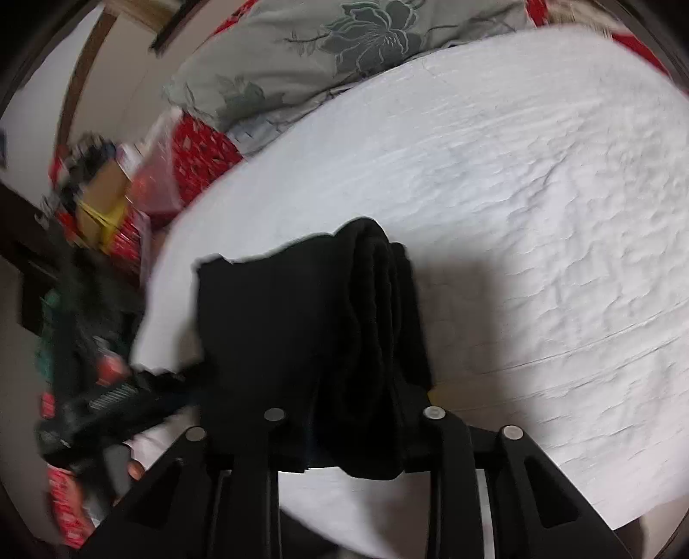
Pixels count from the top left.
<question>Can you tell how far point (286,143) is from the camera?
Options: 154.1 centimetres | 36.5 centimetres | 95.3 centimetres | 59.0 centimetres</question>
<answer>36.5 centimetres</answer>
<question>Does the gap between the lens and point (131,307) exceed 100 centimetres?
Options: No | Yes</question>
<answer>No</answer>
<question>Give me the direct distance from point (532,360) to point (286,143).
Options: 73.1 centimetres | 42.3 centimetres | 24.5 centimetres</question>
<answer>42.3 centimetres</answer>
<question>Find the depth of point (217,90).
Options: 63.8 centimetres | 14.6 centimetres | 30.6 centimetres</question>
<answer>30.6 centimetres</answer>
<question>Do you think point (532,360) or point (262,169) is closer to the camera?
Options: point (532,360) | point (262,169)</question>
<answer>point (532,360)</answer>
